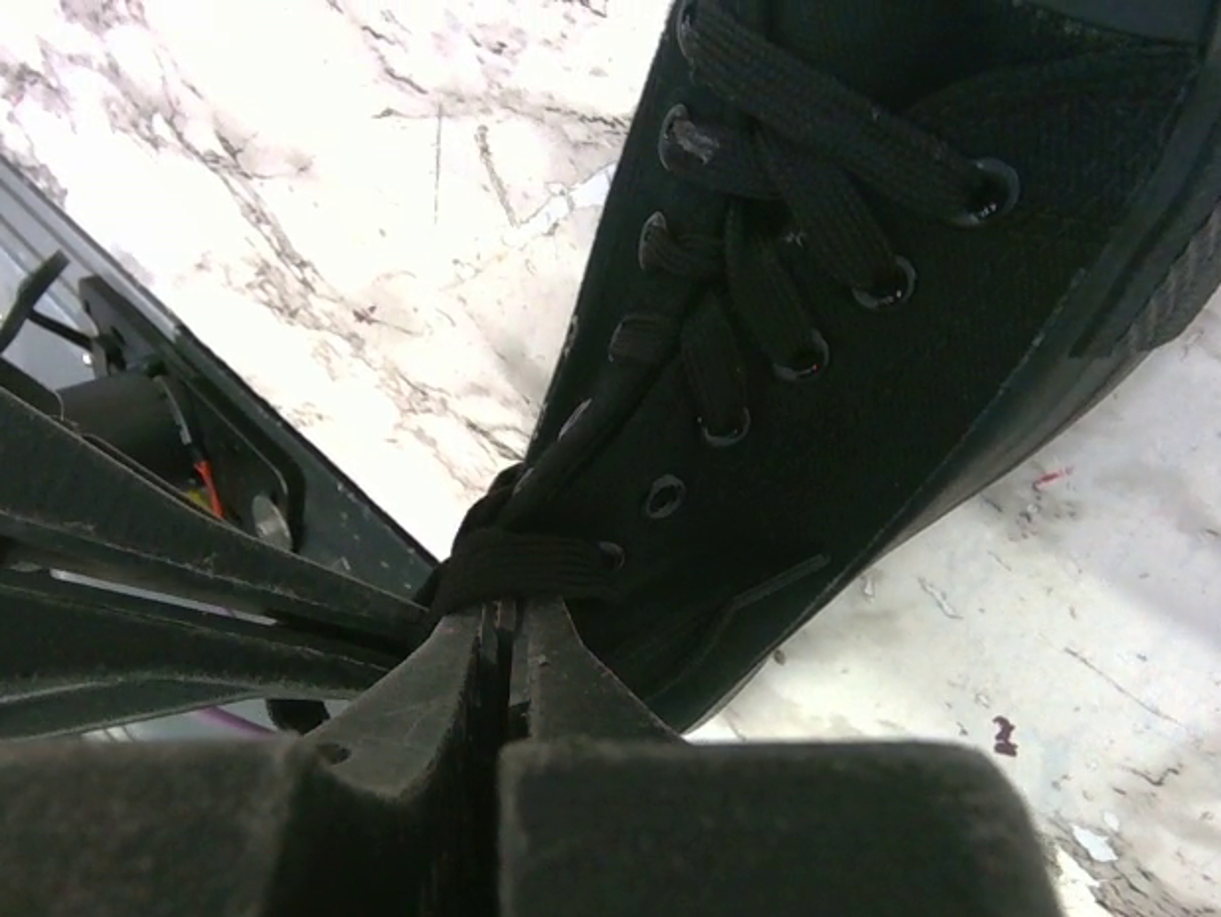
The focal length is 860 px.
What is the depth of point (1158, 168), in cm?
9.7
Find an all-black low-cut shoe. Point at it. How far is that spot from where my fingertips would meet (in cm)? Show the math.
Where the fingertips would meet: at (519, 588), depth: about 14.9 cm
All-black low-cut shoe: at (943, 196), depth: about 10.6 cm
Ahead = object depth - fingertip depth = 10.6 - 14.9 = -4.3 cm
Right of the fingertips: about 5.4 cm
Down from the fingertips: about -5.4 cm
Total distance = sqrt(ahead^2 + right^2 + down^2) = sqrt((-4.3)^2 + 5.4^2 + (-5.4)^2) = 8.8 cm
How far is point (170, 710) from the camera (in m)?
0.135
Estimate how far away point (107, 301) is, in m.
0.437
